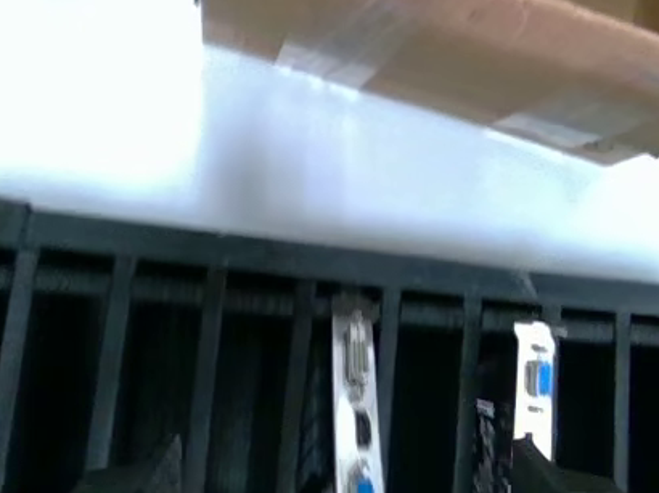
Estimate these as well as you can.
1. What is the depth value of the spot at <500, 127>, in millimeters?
approximately 437 mm
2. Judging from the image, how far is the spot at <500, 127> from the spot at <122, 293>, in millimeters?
approximately 289 mm
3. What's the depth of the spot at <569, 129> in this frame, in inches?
approximately 16.2 in
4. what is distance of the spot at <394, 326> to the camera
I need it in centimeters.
approximately 28.5 cm
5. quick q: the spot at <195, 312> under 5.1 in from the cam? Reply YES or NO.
NO
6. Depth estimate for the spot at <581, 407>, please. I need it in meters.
approximately 0.320 m
